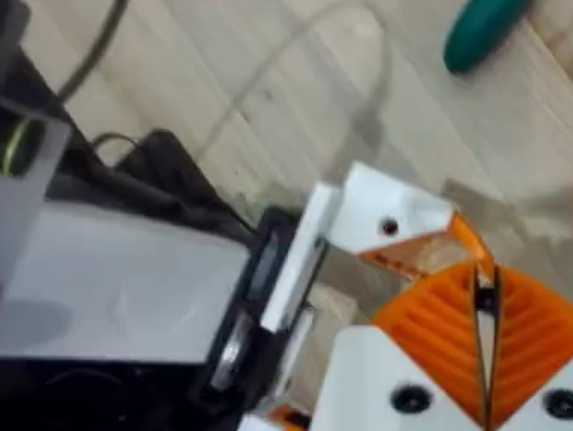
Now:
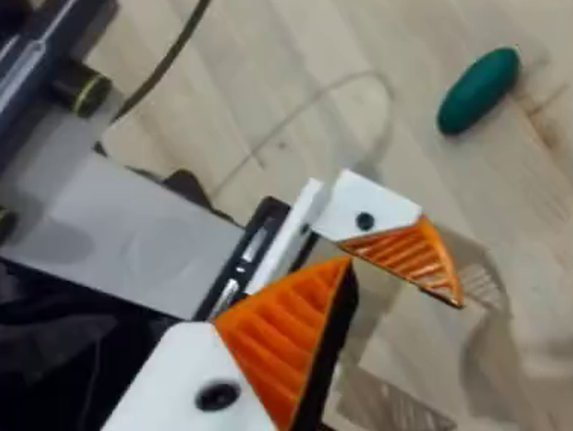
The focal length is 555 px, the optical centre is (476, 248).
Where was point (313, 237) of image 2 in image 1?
[326, 248]
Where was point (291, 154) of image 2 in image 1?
[279, 104]
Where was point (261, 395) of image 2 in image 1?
on the gripper
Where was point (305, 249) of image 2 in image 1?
[318, 263]
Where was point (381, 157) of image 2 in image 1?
[382, 104]
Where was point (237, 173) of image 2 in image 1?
[221, 129]
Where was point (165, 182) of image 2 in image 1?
[141, 145]
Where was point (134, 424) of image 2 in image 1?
on the gripper
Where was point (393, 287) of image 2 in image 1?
hidden
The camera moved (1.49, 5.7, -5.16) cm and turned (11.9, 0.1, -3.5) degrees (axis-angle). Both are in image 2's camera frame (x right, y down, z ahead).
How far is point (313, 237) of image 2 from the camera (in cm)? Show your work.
Match in image 1: (326, 248)
Lens distortion: small
Corrected for the turn = (326, 248) rotated by (-11.9, -0.1, 3.5) degrees = (319, 355)
Disparity in y = 355 - 237 = 118 px
Pixels from centre = 355 - 248 = 107 px
Depth = (focal length · move down - pixels from centre · move ahead) / disparity = (555 · 5.7 - 107 · (-5.16)) / 118 = (3163.5 - (-552.12)) / 118 = 3715.62 / 118 = 31.5 cm
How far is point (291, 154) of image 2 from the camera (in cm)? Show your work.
Match in image 1: (279, 104)
Lens distortion: small
Corrected for the turn = (279, 104) rotated by (-11.9, -0.1, 3.5) degrees = (290, 211)
Disparity in y = 211 - 154 = 57 px
Pixels from centre = 211 - 248 = -37 px
Depth = (focal length · move down - pixels from centre · move ahead) / disparity = (555 · 5.7 - (-37) · (-5.16)) / 57 = (3163.5 - 190.92) / 57 = 2972.58 / 57 = 52.2 cm
